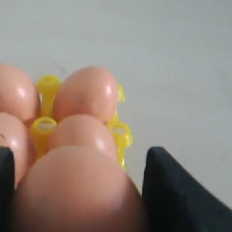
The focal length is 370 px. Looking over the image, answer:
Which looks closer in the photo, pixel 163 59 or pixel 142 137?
pixel 142 137

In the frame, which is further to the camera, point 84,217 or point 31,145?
point 31,145

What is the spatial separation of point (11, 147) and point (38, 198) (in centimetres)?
11.6

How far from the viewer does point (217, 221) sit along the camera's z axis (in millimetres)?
83

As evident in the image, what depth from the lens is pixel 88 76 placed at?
25.2 cm

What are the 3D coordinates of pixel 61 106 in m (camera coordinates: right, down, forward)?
(-0.038, -0.006, 0.251)

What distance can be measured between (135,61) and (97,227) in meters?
0.299

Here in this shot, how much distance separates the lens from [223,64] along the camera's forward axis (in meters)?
0.395

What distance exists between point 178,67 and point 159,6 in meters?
0.123

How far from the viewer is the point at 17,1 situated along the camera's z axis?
42.9cm

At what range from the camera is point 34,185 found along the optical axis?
98 mm

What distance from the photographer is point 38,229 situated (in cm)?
9.1

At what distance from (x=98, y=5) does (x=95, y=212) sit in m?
0.389

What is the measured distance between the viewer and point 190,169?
29.3cm

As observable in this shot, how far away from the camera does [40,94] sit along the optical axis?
25.9 centimetres

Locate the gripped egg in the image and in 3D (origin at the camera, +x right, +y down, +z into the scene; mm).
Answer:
(76, 211), at (-10, 23, 92)

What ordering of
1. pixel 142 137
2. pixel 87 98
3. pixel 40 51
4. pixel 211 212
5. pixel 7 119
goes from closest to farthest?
pixel 211 212, pixel 7 119, pixel 87 98, pixel 142 137, pixel 40 51

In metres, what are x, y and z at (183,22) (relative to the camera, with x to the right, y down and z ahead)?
(0.082, -0.113, 0.443)
